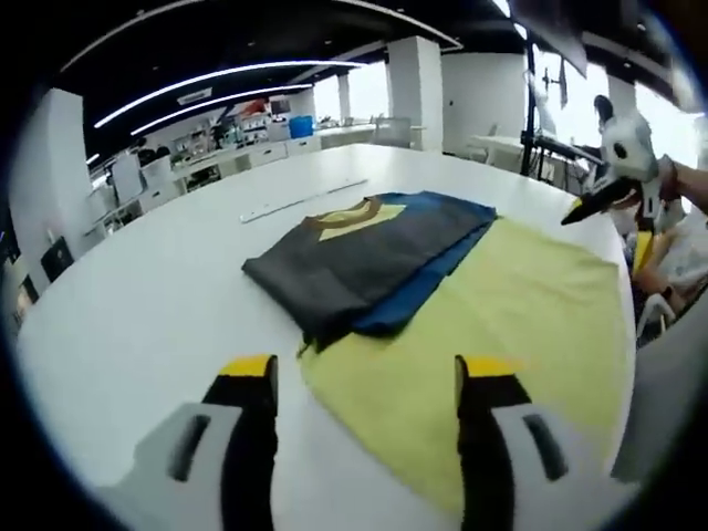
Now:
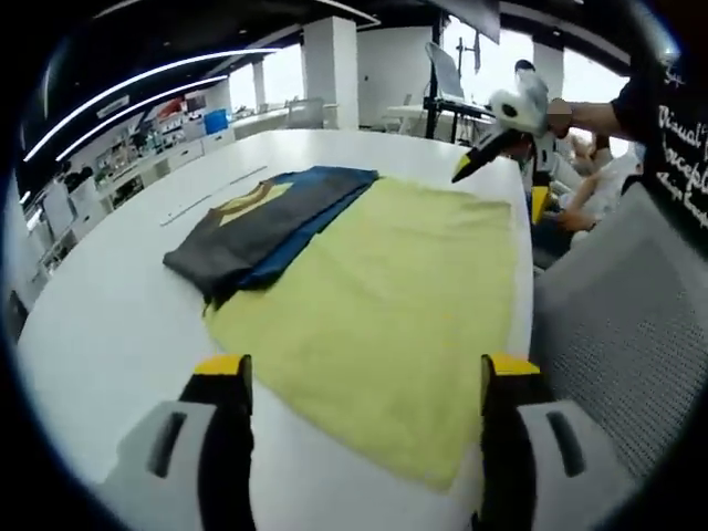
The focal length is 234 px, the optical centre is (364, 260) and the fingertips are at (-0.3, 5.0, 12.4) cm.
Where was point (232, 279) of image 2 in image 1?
[345, 318]
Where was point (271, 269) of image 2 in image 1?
[399, 315]
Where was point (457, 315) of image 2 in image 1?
[586, 390]
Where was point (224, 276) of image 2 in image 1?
[333, 312]
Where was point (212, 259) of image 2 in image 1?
[313, 283]
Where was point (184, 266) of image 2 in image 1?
[274, 284]
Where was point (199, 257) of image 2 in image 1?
[294, 276]
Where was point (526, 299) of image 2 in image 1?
[630, 376]
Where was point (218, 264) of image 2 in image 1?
[321, 293]
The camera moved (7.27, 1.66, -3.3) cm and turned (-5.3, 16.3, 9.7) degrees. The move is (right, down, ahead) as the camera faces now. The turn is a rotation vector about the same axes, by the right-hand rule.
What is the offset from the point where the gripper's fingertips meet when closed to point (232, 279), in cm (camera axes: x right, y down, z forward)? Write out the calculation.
In image 1: (345, 318)
Lens distortion: too large to triangulate
Estimated depth ≈ 20.6 cm
Right of the camera ≈ -13.1 cm
Down from the camera ≈ 1.9 cm
Offset = (right, down, depth) − fingertips = (-13.1, 1.9, 20.6) − (-0.3, 5.0, 12.4) = (-12.8, -3.1, 8.2) cm
Between the fingers? no
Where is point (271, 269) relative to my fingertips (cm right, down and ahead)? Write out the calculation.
In image 1: (399, 315)
Lens distortion: too large to triangulate
Estimated depth ≈ 21.8 cm
Right of the camera ≈ -9.1 cm
Down from the camera ≈ 0.9 cm
Offset = (right, down, depth) − fingertips = (-9.1, 0.9, 21.8) − (-0.3, 5.0, 12.4) = (-8.8, -4.1, 9.4) cm
Between the fingers? no
